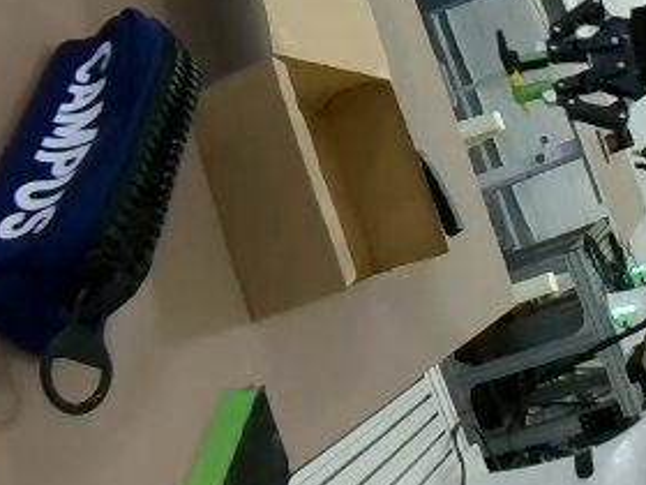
Depth estimate for the spot at pixel (38, 100), please.
Answer:
18.9 in
is the spot at pixel (504, 421) behind the spot at pixel (587, 31) depth-wise
Write 1 for yes and 0 for no.
Answer:
1
Is the spot at pixel (485, 416) more than 200 in from where the picture was taken? Write 1 for yes and 0 for no.
Answer:
0
At what distance from the camera does the spot at pixel (324, 469) appear?
Answer:
34.8 in
At what distance from the camera does the spot at pixel (201, 93) appear?
Answer:
25.1 in
